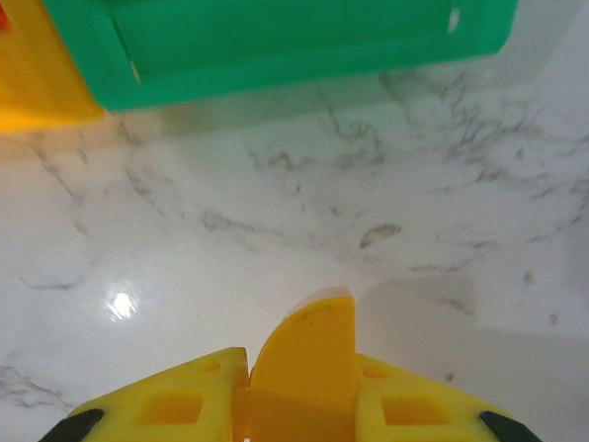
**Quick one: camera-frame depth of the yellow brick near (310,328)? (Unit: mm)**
About 71 mm.

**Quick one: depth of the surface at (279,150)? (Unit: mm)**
About 141 mm.

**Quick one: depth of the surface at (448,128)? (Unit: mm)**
About 135 mm.

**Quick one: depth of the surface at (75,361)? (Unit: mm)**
About 139 mm.

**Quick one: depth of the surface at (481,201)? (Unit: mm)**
About 130 mm.

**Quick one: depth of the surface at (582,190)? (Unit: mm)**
About 126 mm.

